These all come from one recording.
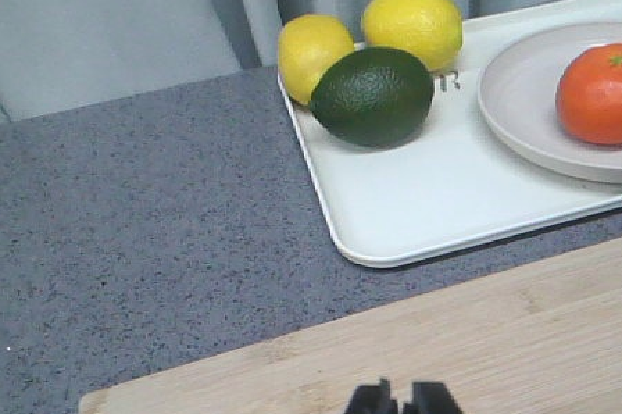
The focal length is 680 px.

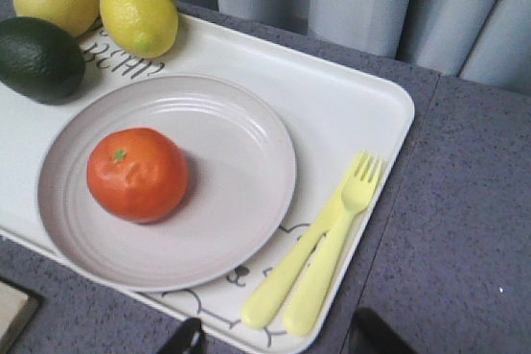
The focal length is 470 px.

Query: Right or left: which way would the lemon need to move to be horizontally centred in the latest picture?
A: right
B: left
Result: A
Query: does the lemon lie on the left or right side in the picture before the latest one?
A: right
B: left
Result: A
